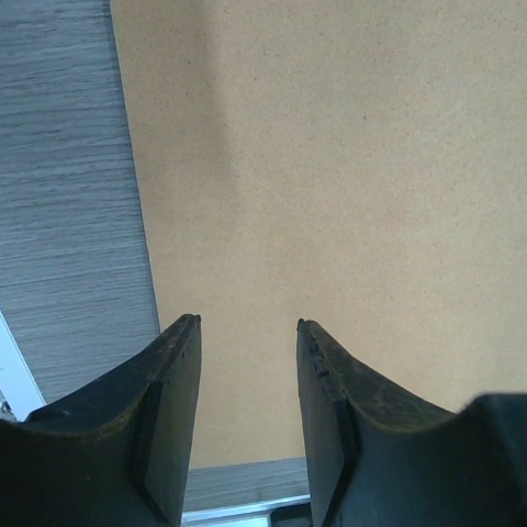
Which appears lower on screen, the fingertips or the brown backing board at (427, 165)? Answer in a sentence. In the camera image, the fingertips appear lower than the brown backing board at (427, 165).
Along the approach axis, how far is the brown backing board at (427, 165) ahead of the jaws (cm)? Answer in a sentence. Measured along the approach axis, the fingertips are short of the brown backing board at (427, 165) by 8.4cm.
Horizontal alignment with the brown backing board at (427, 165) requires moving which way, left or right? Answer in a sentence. With the gripper as reference, the brown backing board at (427, 165) sits to the right.
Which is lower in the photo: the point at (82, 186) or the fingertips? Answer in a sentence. In the photo, the fingertips appear lower than the point at (82, 186).
